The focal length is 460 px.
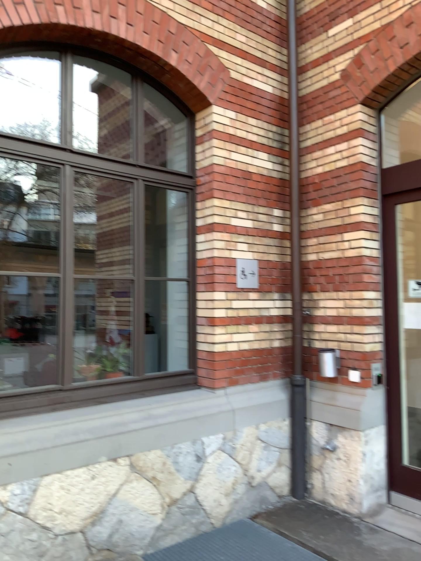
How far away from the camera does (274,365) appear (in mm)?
4184

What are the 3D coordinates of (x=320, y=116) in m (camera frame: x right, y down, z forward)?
(0.98, -1.41, 4.12)

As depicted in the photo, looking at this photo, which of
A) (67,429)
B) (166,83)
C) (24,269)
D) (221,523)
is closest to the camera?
(67,429)

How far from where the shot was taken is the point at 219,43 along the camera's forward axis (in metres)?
3.96

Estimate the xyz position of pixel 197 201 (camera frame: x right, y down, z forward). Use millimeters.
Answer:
(-99, -591, 3760)

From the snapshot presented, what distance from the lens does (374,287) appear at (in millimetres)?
3928

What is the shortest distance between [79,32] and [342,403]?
340 cm

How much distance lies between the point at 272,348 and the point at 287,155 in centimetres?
179

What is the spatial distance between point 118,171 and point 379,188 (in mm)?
2219

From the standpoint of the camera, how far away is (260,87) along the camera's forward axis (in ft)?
13.8

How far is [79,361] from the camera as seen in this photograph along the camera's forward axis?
3.50m

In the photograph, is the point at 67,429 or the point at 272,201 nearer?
the point at 67,429

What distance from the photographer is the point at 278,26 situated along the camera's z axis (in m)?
4.23

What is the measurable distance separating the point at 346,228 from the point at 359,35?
160cm

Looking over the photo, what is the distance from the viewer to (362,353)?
3.88 meters

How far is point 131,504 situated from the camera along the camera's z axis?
3104mm

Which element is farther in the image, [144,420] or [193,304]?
[193,304]

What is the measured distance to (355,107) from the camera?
3877 mm

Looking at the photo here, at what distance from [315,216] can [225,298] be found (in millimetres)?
1114

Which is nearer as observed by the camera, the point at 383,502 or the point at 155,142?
the point at 383,502

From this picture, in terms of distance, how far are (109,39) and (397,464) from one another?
3967 mm

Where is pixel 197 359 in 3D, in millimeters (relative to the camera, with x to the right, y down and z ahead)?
(-98, 684, 3727)

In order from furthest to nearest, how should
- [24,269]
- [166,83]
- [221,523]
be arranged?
[166,83] > [221,523] > [24,269]
